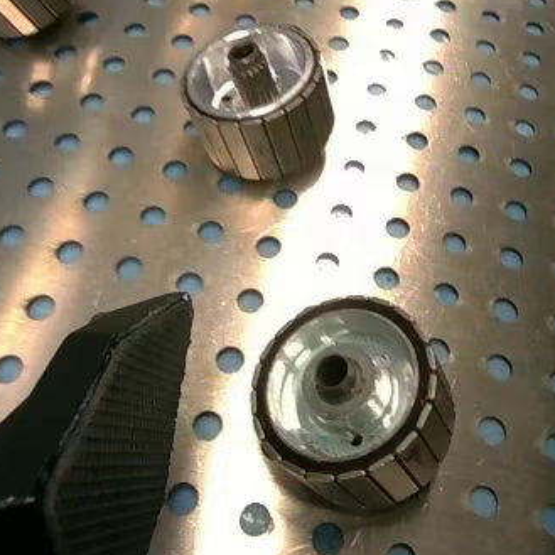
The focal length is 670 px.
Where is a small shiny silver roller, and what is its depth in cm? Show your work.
Position in the image: (255, 88)
Edges: (193, 117), (325, 91)
Size in the image = √((325 - 193)² + (117 - 91)²) = 135 px
Real size ≈ 3.4 cm
Depth = focal length × real size / size in the image = 670 × 3.4 / 135 = 16.9 cm
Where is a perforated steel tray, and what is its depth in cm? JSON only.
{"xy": [532, 54], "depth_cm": 21.8}
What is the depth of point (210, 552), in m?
0.131
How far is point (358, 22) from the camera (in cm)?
22.3
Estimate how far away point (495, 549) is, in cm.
13.5
